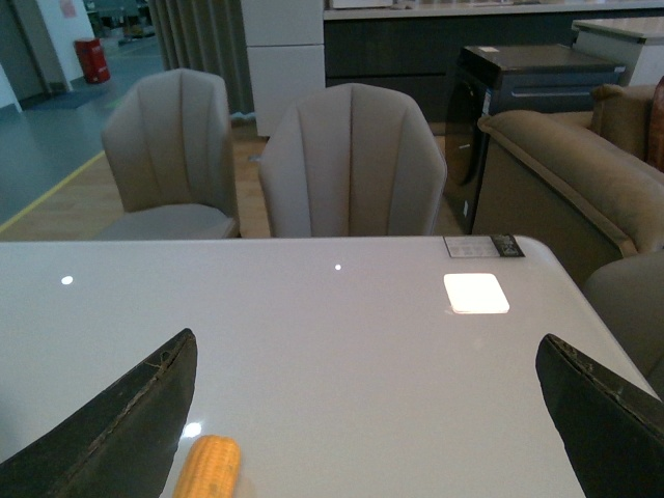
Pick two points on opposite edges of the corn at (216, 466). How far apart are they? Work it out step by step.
Physical size ≈ 5.1 cm
Edges: (183, 466), (238, 466)
Size in pixels = 238 - 183 = 55 px
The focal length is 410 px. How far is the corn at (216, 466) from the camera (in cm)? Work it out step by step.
Depth = focal length · physical size / size in pixels = 410 · 5.1 / 55 = 38.0 cm
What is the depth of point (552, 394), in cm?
9.6
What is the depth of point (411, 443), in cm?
46.1
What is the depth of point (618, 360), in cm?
56.0
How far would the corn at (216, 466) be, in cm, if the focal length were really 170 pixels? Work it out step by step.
Depth = focal length · physical size / size in pixels = 170 · 5.1 / 55 = 15.8 cm
